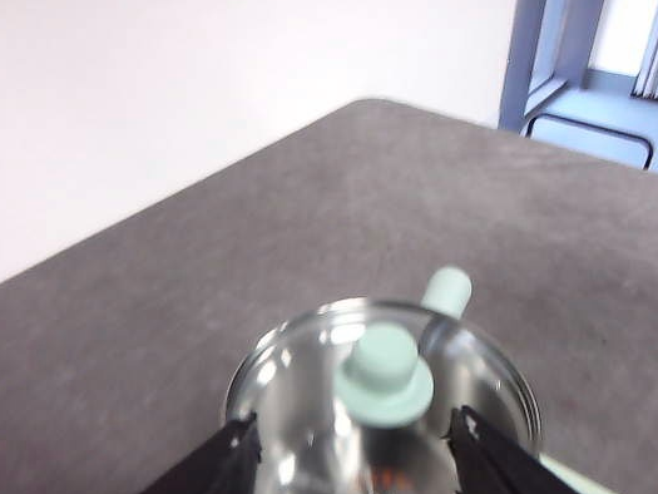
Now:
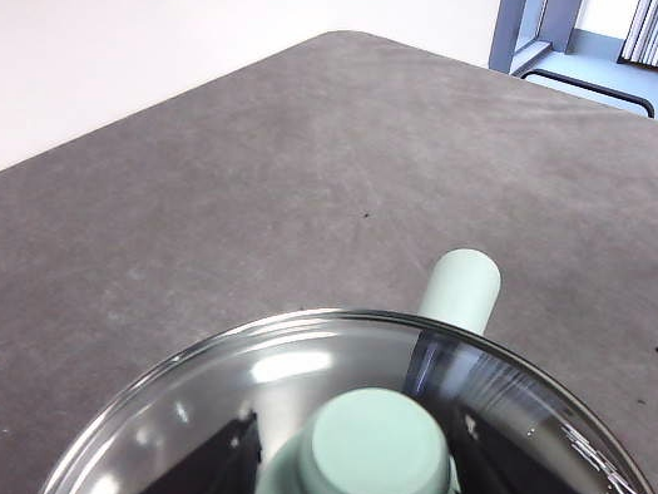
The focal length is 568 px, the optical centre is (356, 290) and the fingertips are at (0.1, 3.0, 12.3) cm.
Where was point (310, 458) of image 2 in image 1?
[358, 351]
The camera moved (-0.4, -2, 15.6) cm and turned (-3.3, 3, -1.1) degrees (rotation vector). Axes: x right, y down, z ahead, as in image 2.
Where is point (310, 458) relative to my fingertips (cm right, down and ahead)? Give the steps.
Match in image 1: (358, 351)
Lens distortion: small
Without the rotation = (358, 351) rotated by (3.3, -3, 1.1) degrees = (327, 318)
Disparity in y = 318 - 458 = -140 px
Pixels from centre = 318 - 290 = 28 px
Depth = (focal length * move down - pixels from centre * move ahead) / disparity = (568 * (-2) - 28 * 15.6) / (-140) = (-1136 - 436.8) / (-140) = -1572.8 / (-140) = 11.2 cm
Right of the camera = (x - centre x) * depth / focal length = (310 - 356) * 11.2 / 568 = -0.9 cm
Down from the camera = (y - centre y) * depth / focal length = (458 - 290) * 11.2 / 568 = 3.3 cm
From the fingertips = (right, down, depth) - fingertips = (-0.9, 3.3, 11.2) - (0.1, 3.0, 12.3) = (-1.0, 0.3, -1.1) cm
Is that point where the fingertips would close? yes
